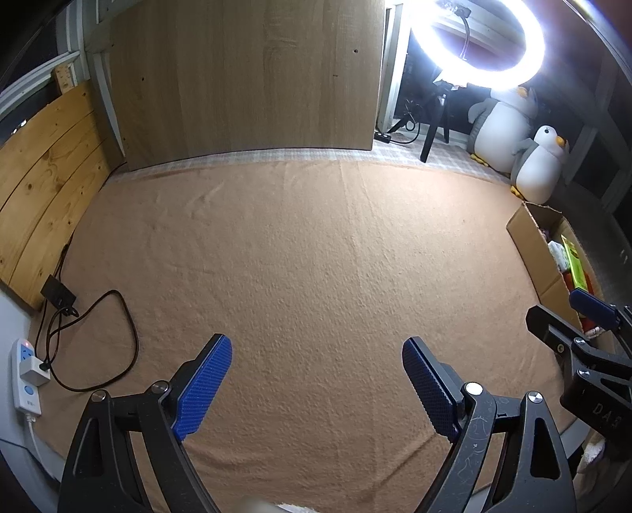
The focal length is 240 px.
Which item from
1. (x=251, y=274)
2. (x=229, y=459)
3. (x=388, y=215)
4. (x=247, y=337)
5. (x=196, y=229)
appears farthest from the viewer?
(x=388, y=215)

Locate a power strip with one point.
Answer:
[26, 379]

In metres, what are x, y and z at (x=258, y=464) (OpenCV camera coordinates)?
(-0.054, 0.177, 0.163)

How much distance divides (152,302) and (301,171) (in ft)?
1.00

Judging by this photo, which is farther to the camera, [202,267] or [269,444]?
[202,267]

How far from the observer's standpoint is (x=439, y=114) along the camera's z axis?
1.273 ft

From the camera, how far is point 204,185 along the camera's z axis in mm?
367

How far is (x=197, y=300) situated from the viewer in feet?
0.83

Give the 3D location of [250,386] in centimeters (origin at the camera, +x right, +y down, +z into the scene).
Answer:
(-6.4, 11.1, 20.6)

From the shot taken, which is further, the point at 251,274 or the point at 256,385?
the point at 251,274

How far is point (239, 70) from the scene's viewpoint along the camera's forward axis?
31.1cm

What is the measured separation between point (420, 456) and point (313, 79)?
1.837 feet

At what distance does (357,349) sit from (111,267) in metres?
0.36

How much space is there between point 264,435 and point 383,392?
0.12 metres

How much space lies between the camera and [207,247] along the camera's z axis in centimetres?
29.5

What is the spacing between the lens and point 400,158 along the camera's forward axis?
1.456 ft

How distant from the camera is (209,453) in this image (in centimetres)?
16.3

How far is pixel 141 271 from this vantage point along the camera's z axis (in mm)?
269
